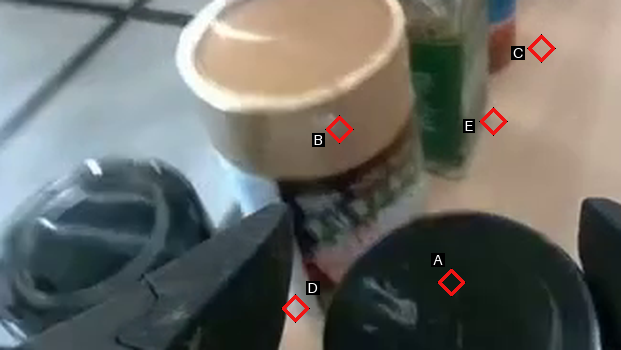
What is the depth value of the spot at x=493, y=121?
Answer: ~26.7 centimetres
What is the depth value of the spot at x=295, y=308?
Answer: ~23.0 centimetres
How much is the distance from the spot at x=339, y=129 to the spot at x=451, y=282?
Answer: ~6.0 centimetres
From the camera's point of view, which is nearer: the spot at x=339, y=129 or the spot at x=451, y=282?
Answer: the spot at x=451, y=282
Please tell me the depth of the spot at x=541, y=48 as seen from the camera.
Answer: ~29.1 centimetres
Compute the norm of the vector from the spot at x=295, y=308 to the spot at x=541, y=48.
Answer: ~17.3 centimetres
